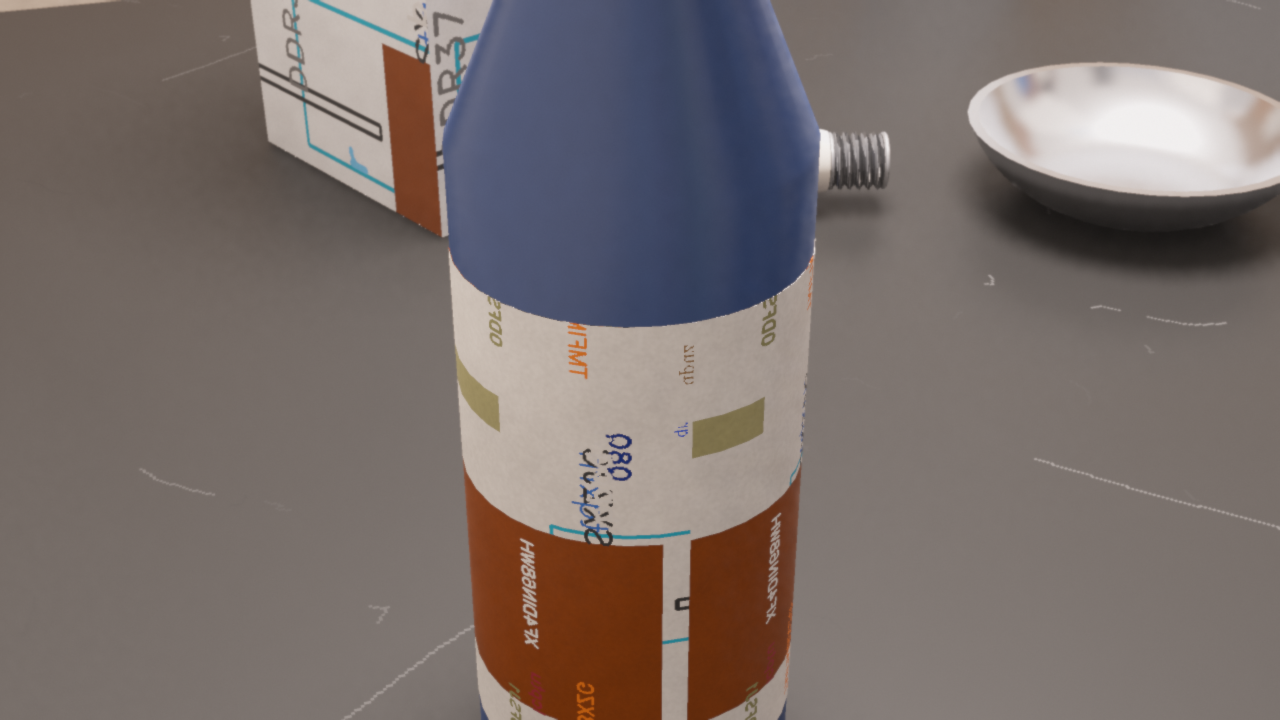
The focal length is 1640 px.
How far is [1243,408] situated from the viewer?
1.263ft

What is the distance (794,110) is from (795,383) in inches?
1.64

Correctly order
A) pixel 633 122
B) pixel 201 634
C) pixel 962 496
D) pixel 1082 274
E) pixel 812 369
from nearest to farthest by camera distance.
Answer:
pixel 633 122 → pixel 201 634 → pixel 962 496 → pixel 812 369 → pixel 1082 274

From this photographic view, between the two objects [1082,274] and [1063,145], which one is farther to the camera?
[1063,145]

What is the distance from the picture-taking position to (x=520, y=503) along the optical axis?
0.788 feet

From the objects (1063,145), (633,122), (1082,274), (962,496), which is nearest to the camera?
(633,122)

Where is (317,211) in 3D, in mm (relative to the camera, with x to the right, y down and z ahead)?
(-93, -43, 475)

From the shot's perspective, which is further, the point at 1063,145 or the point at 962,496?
the point at 1063,145

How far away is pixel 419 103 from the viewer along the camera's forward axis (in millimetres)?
443

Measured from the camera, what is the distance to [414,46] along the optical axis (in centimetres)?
43.5

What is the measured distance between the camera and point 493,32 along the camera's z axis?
0.714 feet

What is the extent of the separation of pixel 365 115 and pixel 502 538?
0.246m

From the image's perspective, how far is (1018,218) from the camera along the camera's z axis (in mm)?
471

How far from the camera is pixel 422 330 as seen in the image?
0.416 metres

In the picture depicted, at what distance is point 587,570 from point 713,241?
5.6 centimetres

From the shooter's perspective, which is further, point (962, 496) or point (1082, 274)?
point (1082, 274)

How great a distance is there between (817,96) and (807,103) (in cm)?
32.8

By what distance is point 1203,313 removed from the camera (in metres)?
0.424

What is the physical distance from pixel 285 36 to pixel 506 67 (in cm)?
29.0

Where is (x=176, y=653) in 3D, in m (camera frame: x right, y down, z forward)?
(-0.088, 0.056, 0.312)

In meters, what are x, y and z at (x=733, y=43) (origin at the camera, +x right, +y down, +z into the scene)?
(0.012, -0.041, 0.211)

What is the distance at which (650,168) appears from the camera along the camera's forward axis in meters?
0.209

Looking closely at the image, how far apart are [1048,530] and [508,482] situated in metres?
0.149
